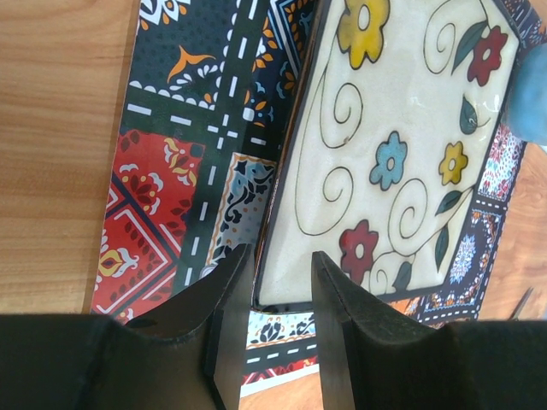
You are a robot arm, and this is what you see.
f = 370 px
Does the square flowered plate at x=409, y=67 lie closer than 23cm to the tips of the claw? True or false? true
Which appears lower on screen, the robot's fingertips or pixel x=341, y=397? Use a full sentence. In the image, pixel x=341, y=397 appears lower than the robot's fingertips.
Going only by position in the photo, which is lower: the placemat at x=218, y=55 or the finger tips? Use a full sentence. In the photo, the finger tips appear lower than the placemat at x=218, y=55.
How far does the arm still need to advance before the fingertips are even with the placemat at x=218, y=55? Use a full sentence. Only counting the approach direction, the placemat at x=218, y=55 is forward of the fingertip plane by 5.9cm.
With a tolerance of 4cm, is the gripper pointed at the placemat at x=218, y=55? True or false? false
